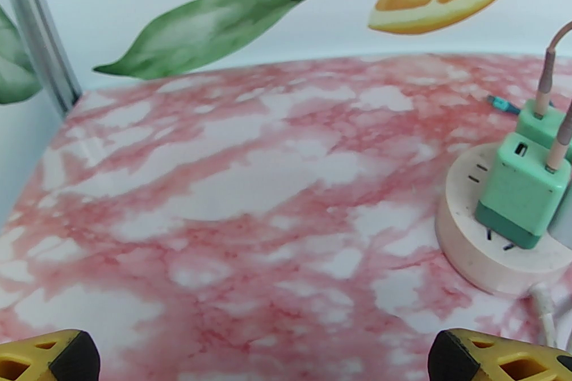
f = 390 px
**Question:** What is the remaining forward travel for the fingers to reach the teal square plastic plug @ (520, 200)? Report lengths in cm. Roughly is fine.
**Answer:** Looks like 6 cm.

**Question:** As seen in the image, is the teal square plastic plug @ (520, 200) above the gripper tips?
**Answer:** Yes.

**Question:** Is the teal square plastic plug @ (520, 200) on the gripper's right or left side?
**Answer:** Confirmed: right.

